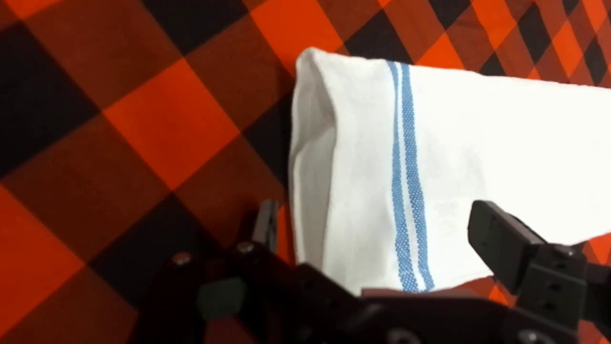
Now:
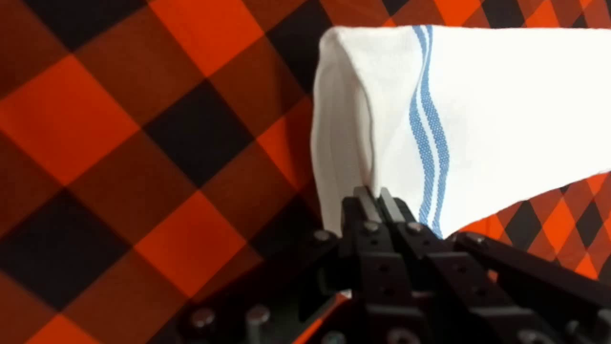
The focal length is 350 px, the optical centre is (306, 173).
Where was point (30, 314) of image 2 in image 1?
out of view
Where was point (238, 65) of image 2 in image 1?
[211, 174]
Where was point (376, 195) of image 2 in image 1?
moved
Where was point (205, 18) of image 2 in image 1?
[170, 126]
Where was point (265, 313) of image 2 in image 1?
on the gripper
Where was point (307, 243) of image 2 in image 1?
on the gripper
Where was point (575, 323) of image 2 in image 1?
on the gripper
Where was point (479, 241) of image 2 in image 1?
on the gripper
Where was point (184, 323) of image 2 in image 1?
on the gripper
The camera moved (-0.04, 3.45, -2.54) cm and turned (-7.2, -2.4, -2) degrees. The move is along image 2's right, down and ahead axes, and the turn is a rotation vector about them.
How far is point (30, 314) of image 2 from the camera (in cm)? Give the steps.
Match in image 1: out of view, so can't triangulate
Depth ~ 14.6 cm
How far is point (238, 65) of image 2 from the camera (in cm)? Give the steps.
Match in image 1: (211, 174)
Lens distortion: small
With the camera's turn undone = (211, 174) rotated by (7.2, 2.4, 2) degrees = (227, 127)
Disparity in y = 127 - 65 = 62 px
Pixels from centre = 127 - 173 = -46 px
Depth = (focal length * move down - pixels from centre * move ahead) / disparity = (350 * 3.45 - (-46) * (-2.54)) / 62 = (1207.5 - 116.84) / 62 = 1090.66 / 62 = 17.6 cm
